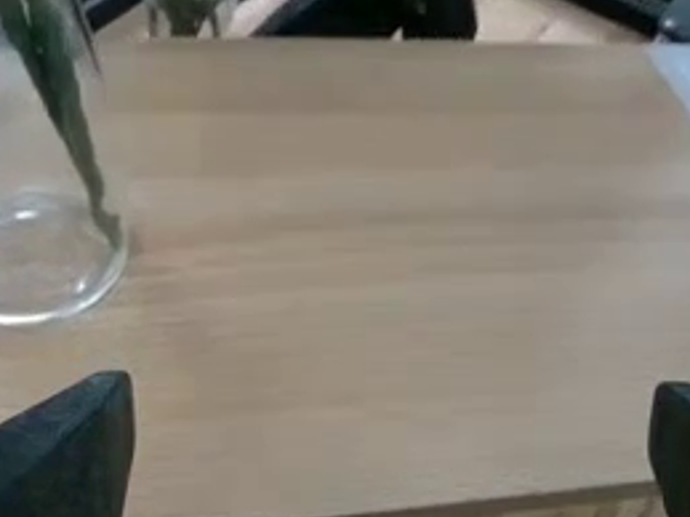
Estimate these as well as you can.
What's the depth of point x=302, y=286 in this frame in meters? The depth of point x=302, y=286 is 0.260 m.
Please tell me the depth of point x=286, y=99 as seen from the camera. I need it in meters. The camera's distance to point x=286, y=99 comes out to 0.317 m.
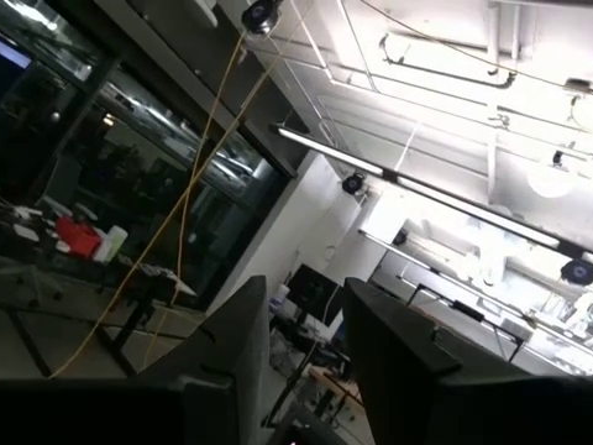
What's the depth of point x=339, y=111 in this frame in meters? The depth of point x=339, y=111 is 4.477 m.
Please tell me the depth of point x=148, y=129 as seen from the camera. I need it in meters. The camera's distance to point x=148, y=129 comes out to 3.816 m.
